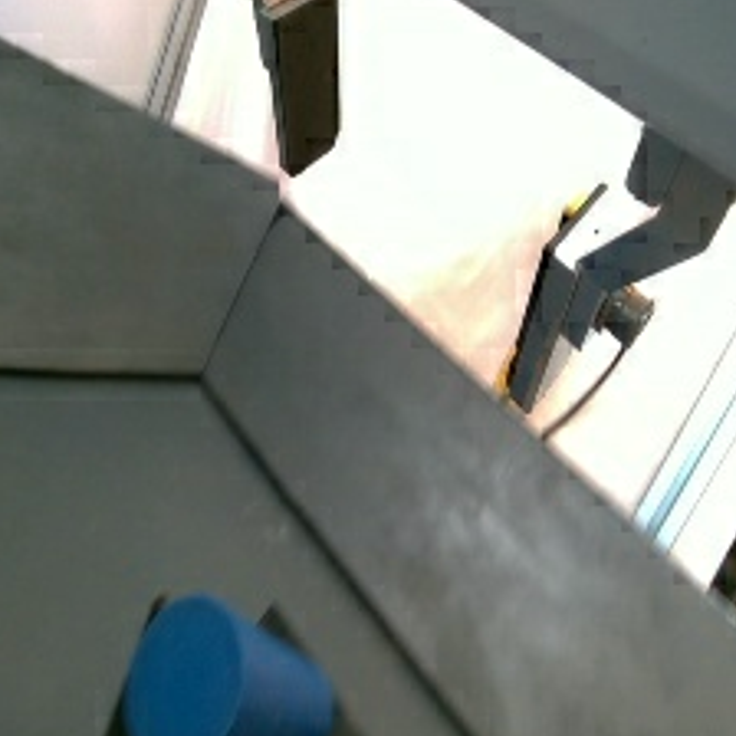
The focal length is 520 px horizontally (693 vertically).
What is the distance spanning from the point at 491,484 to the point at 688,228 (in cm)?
40.7

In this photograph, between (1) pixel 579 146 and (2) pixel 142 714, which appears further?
(1) pixel 579 146

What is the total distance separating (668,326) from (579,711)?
1.009 ft

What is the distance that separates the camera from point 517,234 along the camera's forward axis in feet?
1.992

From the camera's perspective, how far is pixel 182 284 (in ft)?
1.794

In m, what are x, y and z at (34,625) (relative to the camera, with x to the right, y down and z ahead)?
(-0.181, 0.105, 0.281)

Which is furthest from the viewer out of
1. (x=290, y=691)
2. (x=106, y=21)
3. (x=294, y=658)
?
(x=106, y=21)

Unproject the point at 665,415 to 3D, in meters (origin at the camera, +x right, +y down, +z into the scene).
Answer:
(0.309, 0.037, 0.528)

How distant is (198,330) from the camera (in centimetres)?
56.2

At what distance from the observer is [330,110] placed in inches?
5.74

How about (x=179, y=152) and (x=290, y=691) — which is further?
(x=179, y=152)

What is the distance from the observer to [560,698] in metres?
0.396

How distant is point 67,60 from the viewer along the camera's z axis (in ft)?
2.786

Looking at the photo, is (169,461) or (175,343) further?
(175,343)

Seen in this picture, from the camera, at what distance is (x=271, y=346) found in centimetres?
57.0

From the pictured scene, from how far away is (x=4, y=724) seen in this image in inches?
9.55

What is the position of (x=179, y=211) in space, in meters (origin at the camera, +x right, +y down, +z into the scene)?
(-0.202, -0.126, 0.550)

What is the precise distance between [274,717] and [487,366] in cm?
47.3

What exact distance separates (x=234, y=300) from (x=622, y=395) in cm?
44.3

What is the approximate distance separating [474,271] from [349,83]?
30.3 cm

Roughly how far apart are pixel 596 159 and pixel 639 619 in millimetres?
363

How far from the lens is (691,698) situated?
391 mm

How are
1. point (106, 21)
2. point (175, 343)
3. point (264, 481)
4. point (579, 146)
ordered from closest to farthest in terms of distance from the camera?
1. point (264, 481)
2. point (175, 343)
3. point (579, 146)
4. point (106, 21)
